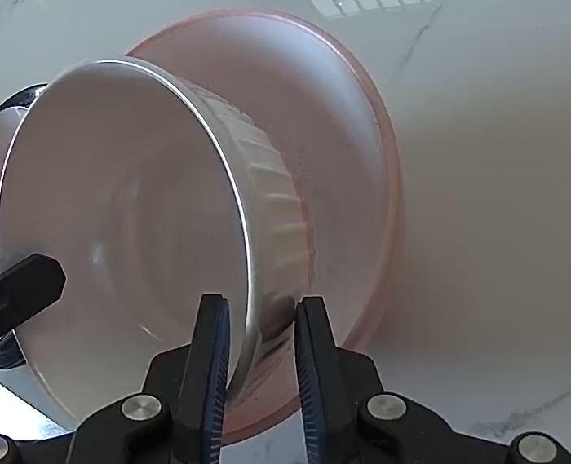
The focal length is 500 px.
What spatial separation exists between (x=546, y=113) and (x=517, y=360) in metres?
0.10

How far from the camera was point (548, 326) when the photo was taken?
17.1 cm

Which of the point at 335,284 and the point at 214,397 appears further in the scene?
the point at 335,284

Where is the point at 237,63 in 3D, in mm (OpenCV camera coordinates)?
(-17, -61, 174)

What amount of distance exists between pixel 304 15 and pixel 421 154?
10.8cm

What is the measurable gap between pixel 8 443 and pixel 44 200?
11.2 centimetres

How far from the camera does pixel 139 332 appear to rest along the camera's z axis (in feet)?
0.60

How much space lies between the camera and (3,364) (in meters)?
0.27

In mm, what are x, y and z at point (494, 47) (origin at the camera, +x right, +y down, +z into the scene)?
(97, -82, 204)

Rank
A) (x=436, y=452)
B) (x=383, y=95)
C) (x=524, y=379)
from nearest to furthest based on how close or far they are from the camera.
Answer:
(x=436, y=452)
(x=524, y=379)
(x=383, y=95)

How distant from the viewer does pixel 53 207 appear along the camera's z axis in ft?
0.54

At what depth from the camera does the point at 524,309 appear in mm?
177

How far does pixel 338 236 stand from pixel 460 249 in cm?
6.4

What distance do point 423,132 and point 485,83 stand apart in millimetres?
36

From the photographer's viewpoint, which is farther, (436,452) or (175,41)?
(175,41)

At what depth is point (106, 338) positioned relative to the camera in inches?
6.87

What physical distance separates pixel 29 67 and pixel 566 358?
44.3cm

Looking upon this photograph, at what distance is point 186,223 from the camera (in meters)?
0.17

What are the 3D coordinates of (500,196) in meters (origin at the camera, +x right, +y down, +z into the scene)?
(0.088, -0.013, 0.191)

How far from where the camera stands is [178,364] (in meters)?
0.10

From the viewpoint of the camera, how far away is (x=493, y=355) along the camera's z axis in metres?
0.18

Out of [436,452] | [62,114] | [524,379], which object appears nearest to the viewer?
[436,452]

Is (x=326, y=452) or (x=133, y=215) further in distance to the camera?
(x=133, y=215)
